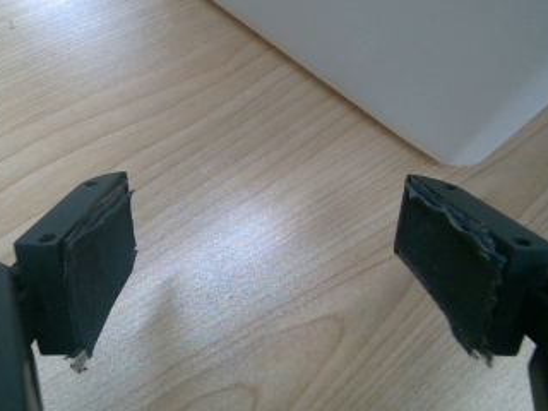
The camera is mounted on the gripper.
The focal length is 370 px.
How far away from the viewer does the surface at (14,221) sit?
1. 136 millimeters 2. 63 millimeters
1
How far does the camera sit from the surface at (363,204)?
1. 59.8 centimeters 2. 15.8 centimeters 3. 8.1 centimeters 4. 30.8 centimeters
2
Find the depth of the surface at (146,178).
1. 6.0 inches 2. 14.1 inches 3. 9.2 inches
1
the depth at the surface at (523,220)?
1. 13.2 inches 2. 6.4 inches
2
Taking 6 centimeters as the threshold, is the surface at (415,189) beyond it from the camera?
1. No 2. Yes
2
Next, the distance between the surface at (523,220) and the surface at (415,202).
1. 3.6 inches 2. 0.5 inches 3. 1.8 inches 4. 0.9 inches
1
